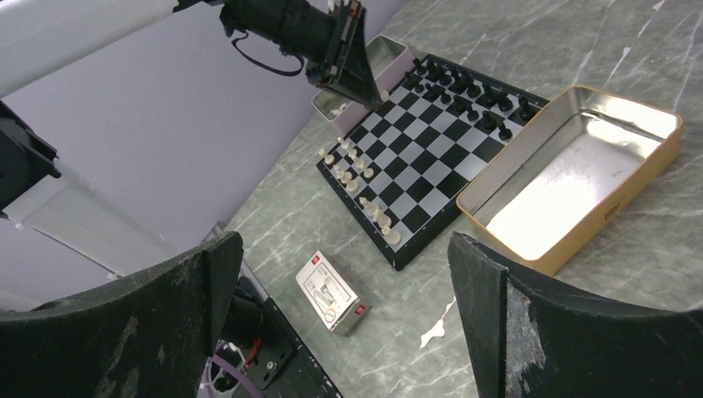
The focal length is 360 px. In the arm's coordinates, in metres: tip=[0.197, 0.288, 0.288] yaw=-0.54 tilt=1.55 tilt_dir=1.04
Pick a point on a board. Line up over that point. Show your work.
Board: pixel (425, 148)
Spot straight below the gripper: (515, 374)
Gap right in the image ≈ -0.042 m
Gap up in the image ≈ 0.299 m
Image right, in the arm's axes = (cos(yaw), sin(yaw)) = (cos(-0.54), sin(-0.54)) = (0.858, -0.514)
Image up, in the arm's axes = (-sin(yaw), cos(yaw)) = (0.514, 0.858)
Move = gap right × image right + gap up × image up = -0.042 × (0.858, -0.514) + 0.299 × (0.514, 0.858) = (0.118, 0.278) m
Target = tip + move = (0.197, 0.288) + (0.118, 0.278) = (0.315, 0.566) m
Length of the move = √(0.118² + 0.278²) = 0.302 m
Already lined up (within 0.02 m)? 0.302 ≥ 0.02, so no
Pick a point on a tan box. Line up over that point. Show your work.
Tan box: pixel (340, 306)
Spot straight below the gripper: (515, 374)
Gap right in the image ≈ -0.177 m
Gap up in the image ≈ 0.092 m
Image right, in the arm's axes = (cos(yaw), sin(yaw)) = (cos(-0.54), sin(-0.54)) = (0.858, -0.514)
Image up, in the arm's axes = (-sin(yaw), cos(yaw)) = (0.514, 0.858)
Move = gap right × image right + gap up × image up = -0.177 × (0.858, -0.514) + 0.092 × (0.514, 0.858) = (-0.105, 0.170) m
Target = tip + move = (0.197, 0.288) + (-0.105, 0.170) = (0.092, 0.458) m
Length of the move = √((-0.105)² + 0.170²) = 0.200 m
Already lined up (within 0.02 m)? 0.200 ≥ 0.02, so no
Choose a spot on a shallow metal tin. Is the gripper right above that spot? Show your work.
Shallow metal tin: pixel (593, 147)
Spot straight below the gripper: (515, 374)
Gap right in the image ≈ 0.143 m
Gap up in the image ≈ 0.212 m
Image right, in the arm's axes = (cos(yaw), sin(yaw)) = (cos(-0.54), sin(-0.54)) = (0.858, -0.514)
Image up, in the arm's axes = (-sin(yaw), cos(yaw)) = (0.514, 0.858)
Move = gap right × image right + gap up × image up = 0.143 × (0.858, -0.514) + 0.212 × (0.514, 0.858) = (0.232, 0.108) m
Target = tip + move = (0.197, 0.288) + (0.232, 0.108) = (0.429, 0.396) m
Length of the move = √(0.232² + 0.108²) = 0.256 m
Lined up (within 0.02 m)? 0.256 ≥ 0.02, so no
